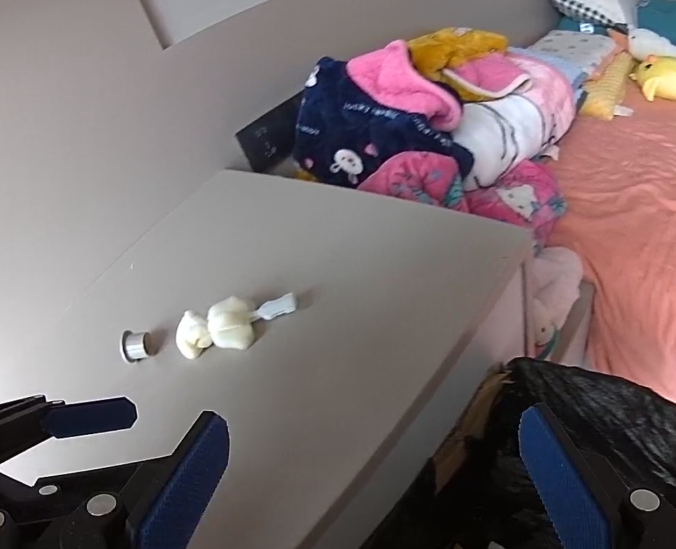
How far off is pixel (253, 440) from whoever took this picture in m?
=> The distance from the camera to pixel (253, 440) is 0.276 m.
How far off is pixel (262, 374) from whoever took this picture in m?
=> The distance from the camera to pixel (262, 374) is 0.317 m.
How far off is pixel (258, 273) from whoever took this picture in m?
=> The distance from the camera to pixel (258, 273) is 0.414 m.
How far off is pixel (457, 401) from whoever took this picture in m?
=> The distance from the camera to pixel (457, 401) is 0.313 m.
